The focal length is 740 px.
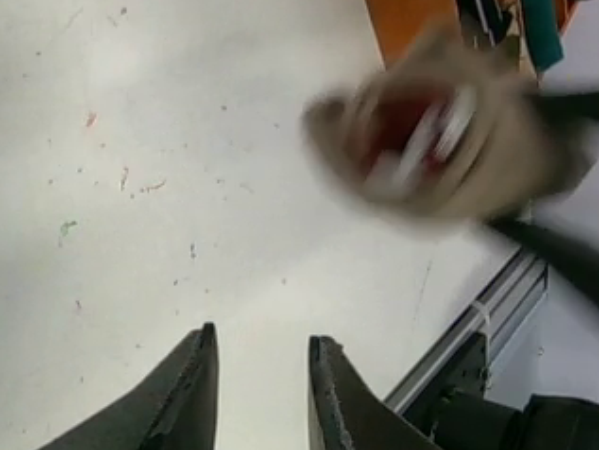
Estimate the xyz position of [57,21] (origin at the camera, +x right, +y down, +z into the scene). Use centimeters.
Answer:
(-8.0, -6.7, 24.7)

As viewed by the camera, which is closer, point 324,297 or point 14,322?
point 14,322

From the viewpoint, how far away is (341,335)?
44.3 centimetres

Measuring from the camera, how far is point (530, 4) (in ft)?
1.581

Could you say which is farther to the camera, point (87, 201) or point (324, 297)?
point (324, 297)

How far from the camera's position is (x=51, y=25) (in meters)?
0.246

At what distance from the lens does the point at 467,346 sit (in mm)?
607

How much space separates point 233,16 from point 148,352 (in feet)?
0.483

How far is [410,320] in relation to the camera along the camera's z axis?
0.526m

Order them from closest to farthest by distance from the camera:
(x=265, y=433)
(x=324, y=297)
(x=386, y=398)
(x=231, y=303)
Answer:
(x=231, y=303) < (x=265, y=433) < (x=324, y=297) < (x=386, y=398)

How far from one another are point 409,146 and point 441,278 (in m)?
0.402

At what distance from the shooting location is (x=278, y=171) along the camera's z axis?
14.31 inches

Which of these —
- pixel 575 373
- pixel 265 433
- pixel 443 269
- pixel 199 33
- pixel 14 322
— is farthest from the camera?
pixel 575 373

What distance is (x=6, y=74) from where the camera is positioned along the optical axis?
23.5 cm

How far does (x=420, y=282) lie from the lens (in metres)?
0.529

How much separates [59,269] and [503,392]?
1.840 feet

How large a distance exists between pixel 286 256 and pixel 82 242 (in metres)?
0.134

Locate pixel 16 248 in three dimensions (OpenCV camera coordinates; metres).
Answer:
(-0.095, 0.008, 0.246)

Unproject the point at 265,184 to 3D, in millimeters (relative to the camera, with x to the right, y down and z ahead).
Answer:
(-16, -19, 356)

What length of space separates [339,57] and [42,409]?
0.232 metres

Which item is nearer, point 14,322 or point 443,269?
point 14,322

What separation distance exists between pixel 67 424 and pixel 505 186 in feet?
0.612

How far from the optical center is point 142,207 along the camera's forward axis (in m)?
0.291
